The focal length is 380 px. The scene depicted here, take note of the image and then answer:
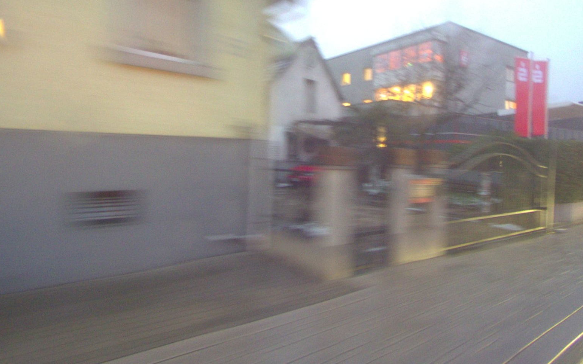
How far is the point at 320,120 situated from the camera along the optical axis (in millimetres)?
16386

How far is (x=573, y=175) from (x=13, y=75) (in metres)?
11.6

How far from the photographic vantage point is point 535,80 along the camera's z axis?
19661 millimetres

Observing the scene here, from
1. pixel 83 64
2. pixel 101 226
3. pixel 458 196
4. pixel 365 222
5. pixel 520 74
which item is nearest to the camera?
pixel 83 64

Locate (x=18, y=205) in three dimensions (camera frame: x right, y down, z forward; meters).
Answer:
(-2.60, 0.21, 3.75)

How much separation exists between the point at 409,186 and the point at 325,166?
145cm

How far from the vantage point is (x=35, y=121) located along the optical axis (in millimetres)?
3854

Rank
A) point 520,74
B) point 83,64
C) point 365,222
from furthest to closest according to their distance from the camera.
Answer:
point 520,74
point 365,222
point 83,64

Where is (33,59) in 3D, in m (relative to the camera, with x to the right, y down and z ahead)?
(-2.53, -1.17, 3.80)

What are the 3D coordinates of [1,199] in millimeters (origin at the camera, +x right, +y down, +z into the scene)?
(-2698, 147, 3681)

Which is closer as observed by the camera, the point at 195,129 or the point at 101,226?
the point at 101,226

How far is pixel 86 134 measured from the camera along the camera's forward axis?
4097 millimetres

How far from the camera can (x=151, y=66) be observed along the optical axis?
447 centimetres

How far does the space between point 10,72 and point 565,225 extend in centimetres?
1073

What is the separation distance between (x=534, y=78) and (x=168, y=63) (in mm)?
20500

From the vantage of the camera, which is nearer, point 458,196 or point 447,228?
point 447,228

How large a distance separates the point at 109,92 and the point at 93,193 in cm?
109

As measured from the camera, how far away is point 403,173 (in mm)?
5116

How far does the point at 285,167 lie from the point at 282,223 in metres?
2.71

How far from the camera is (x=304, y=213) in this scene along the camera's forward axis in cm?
491

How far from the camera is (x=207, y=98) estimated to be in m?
5.03

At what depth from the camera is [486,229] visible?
25.8ft
